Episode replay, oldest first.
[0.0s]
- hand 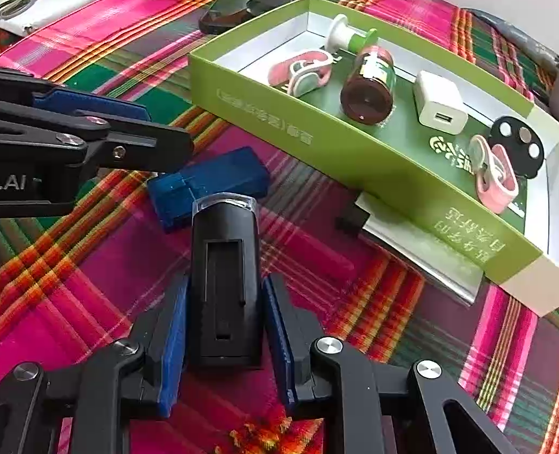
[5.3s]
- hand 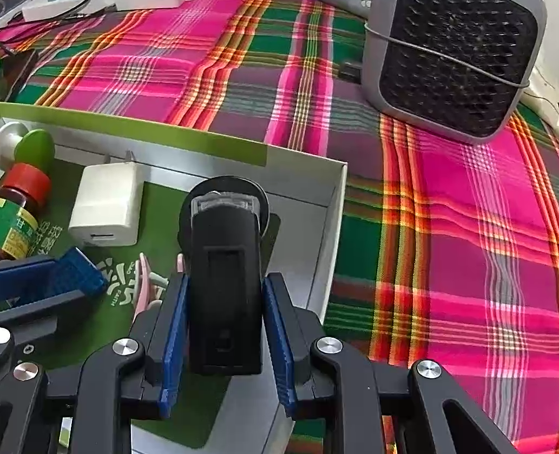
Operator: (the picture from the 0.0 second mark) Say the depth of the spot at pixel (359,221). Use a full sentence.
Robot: The spot at pixel (359,221) is at a depth of 0.144 m.
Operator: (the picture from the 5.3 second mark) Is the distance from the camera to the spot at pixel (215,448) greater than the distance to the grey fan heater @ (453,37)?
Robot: No
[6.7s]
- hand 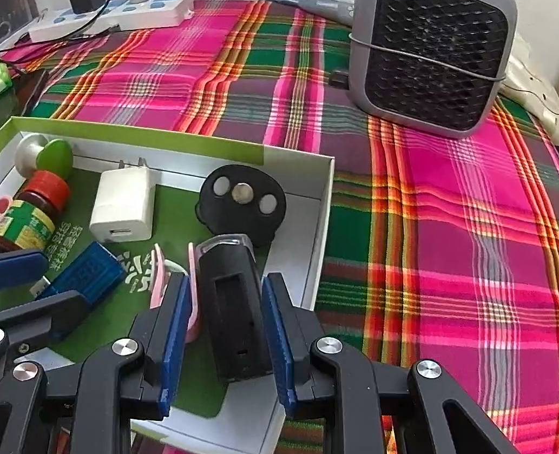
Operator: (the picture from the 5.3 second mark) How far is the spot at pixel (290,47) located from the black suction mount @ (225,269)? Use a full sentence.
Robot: A straight line from the spot at pixel (290,47) to the black suction mount @ (225,269) would be 0.235 m long.
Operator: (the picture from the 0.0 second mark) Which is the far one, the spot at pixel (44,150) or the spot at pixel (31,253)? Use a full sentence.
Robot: Of the two, the spot at pixel (44,150) and the spot at pixel (31,253), the farther is the spot at pixel (31,253).
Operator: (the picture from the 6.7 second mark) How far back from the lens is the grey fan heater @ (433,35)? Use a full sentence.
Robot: Measured from the camera, the grey fan heater @ (433,35) is 0.173 m away.
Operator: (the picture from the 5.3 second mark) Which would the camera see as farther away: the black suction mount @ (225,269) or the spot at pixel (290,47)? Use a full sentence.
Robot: When the black suction mount @ (225,269) and the spot at pixel (290,47) are compared by camera distance, the farther is the spot at pixel (290,47).
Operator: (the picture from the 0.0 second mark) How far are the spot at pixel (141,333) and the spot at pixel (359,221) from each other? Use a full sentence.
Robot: From the spot at pixel (141,333) to the spot at pixel (359,221) it is 0.100 m.
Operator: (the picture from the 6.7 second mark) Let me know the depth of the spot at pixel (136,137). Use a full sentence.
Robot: The spot at pixel (136,137) appears at a camera distance of 0.181 m.
